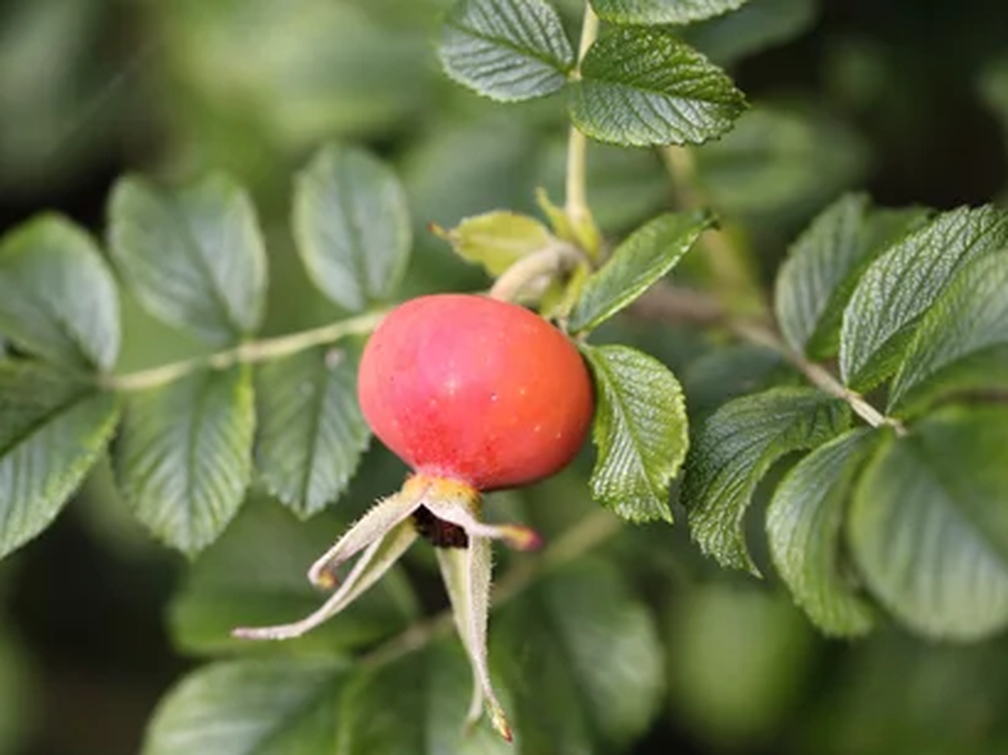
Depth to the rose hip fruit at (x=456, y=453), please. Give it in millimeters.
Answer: 245 mm
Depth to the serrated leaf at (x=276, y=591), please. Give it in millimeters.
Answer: 309 mm
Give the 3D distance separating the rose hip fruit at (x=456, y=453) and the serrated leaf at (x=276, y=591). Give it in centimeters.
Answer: 6.8 cm
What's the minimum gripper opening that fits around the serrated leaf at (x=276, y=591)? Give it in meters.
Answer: 0.018 m
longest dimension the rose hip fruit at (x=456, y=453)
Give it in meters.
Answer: 0.042 m
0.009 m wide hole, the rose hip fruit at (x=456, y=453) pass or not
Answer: No
